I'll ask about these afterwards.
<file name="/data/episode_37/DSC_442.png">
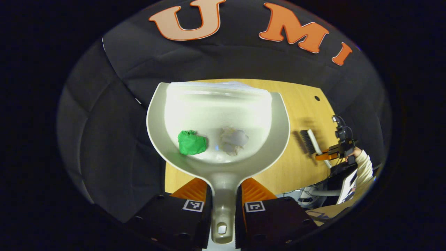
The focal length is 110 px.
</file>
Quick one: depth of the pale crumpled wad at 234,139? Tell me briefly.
Maybe 15.8cm.
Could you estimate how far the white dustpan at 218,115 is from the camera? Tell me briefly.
16.0cm or so.
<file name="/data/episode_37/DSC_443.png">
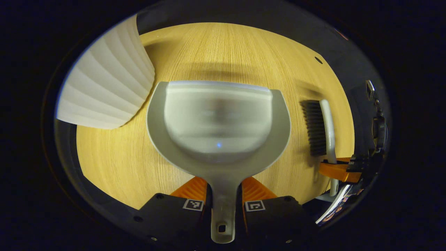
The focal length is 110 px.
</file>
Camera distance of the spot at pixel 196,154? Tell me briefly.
The depth is 15.0cm.
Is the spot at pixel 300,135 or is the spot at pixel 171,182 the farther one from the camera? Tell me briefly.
My answer is the spot at pixel 300,135.
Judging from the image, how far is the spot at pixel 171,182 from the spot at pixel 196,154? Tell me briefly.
Roughly 8.8cm.
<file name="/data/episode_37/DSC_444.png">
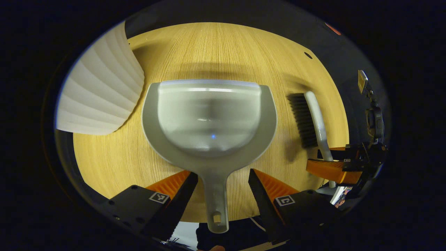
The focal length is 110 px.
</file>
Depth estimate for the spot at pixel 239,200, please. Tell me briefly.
About 17.0cm.
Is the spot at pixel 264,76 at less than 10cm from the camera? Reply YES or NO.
NO.
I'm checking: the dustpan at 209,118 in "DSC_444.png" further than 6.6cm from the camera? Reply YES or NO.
YES.
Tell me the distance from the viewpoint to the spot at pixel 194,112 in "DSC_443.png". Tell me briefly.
Roughly 15.9cm.
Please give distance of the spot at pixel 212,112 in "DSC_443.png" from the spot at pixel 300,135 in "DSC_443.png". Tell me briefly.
19.4cm or so.
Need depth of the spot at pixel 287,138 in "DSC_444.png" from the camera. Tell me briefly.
Looks like 20.4cm.
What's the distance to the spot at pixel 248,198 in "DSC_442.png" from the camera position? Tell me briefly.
8.0cm or so.
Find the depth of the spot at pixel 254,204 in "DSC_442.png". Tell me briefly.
Maybe 6.5cm.
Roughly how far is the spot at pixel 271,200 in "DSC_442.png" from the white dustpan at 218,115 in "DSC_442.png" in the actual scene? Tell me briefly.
It comes to 13.7cm.
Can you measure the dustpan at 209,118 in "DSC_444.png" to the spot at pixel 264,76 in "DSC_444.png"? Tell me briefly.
About 17.4cm apart.
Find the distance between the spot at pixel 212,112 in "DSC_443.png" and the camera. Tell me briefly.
Maybe 16.1cm.
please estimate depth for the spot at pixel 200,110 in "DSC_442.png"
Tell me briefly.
Estimated at 15.9cm.
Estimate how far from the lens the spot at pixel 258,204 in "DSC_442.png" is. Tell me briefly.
Somewhere near 6.4cm.
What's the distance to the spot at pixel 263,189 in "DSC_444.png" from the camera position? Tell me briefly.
The depth is 8.8cm.
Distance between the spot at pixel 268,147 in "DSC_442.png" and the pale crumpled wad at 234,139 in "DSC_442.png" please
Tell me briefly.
Straight line: 5.3cm.
